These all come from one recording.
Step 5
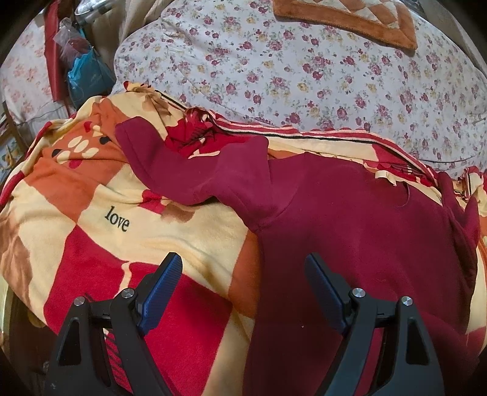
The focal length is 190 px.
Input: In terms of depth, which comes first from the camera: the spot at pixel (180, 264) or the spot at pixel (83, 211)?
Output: spot at pixel (180, 264)
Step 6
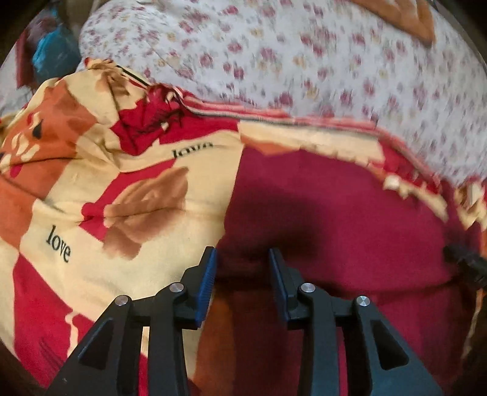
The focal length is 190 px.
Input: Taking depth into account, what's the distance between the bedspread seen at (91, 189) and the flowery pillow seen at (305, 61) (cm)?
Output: 38.3
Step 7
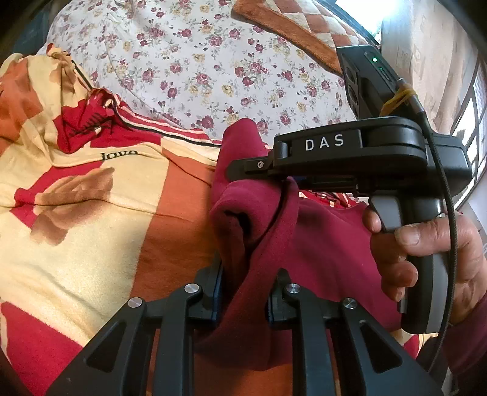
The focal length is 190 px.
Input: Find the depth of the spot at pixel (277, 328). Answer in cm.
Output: 6.5
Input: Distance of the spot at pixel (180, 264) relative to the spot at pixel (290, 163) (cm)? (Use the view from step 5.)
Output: 23.7
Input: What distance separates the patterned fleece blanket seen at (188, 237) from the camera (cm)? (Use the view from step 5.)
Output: 20.0
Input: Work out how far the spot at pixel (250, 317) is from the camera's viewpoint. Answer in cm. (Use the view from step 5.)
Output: 13.7
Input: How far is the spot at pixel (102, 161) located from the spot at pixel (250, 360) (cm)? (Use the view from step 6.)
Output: 27.1
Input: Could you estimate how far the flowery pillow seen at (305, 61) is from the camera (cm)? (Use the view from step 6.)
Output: 24.2
